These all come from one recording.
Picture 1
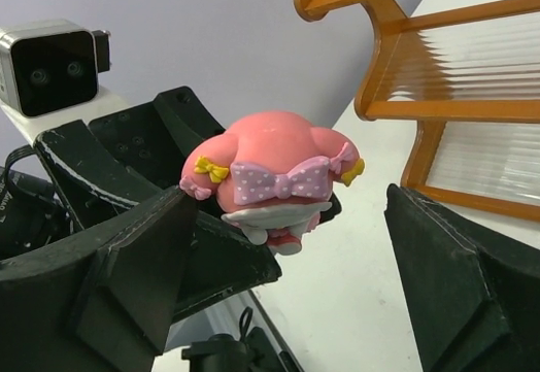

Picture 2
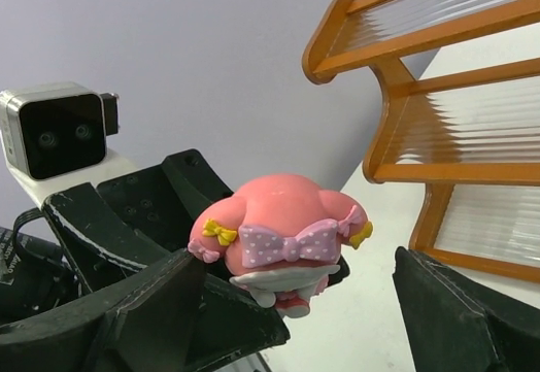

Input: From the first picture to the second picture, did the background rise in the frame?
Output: No.
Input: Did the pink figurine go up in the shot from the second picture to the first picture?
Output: Yes.
